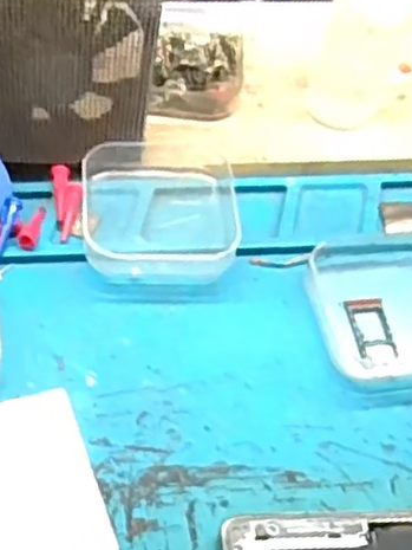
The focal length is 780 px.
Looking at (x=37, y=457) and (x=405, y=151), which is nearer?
(x=37, y=457)

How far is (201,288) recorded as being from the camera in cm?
32.3

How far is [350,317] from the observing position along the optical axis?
0.32 meters

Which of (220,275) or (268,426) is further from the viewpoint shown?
(220,275)

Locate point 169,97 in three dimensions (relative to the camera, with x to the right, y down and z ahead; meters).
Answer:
(-0.018, -0.082, 0.389)

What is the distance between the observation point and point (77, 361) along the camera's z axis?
0.960 ft

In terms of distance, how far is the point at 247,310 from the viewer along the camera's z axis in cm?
32.0

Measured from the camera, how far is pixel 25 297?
30.7cm

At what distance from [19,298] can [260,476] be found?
0.12 metres

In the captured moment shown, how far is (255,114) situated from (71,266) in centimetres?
13.4

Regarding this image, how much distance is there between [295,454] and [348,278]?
87 millimetres

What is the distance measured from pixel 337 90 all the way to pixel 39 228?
16.4 cm

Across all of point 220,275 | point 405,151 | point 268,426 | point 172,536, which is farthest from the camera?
point 405,151

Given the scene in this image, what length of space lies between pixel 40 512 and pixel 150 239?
0.13 m

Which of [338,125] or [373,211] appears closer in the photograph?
[373,211]

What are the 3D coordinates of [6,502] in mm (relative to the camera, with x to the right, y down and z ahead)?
(-67, 76, 253)

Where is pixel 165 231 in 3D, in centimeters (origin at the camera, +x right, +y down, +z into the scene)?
(-1.7, -1.8, 33.4)

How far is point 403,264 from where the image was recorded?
13.53 inches

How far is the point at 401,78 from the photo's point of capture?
436 mm

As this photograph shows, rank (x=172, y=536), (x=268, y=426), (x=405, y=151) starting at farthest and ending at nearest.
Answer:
(x=405, y=151) > (x=268, y=426) > (x=172, y=536)

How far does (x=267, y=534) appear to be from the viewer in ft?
0.83

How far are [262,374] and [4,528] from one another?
0.372ft

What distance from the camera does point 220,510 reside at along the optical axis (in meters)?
0.26
